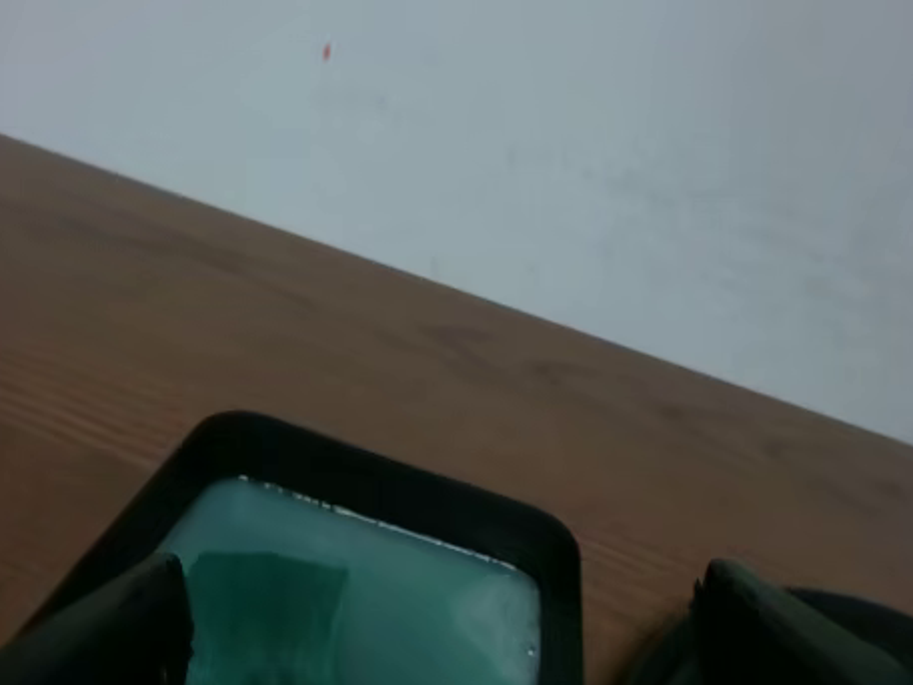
Q1. What is the remaining forward travel for the fingers to reach the green sponge @ (x=263, y=593)? Round it.
A1. ~12 cm

Q2. What's the left-right separation from the fingertips to the green sponge @ (x=263, y=593)? Round it.
A2. 7 cm to the left

Q3. What is the vertical displacement of the green sponge @ (x=263, y=593) from the gripper axis in the gripper's frame? Round it.
A3. 12 cm down

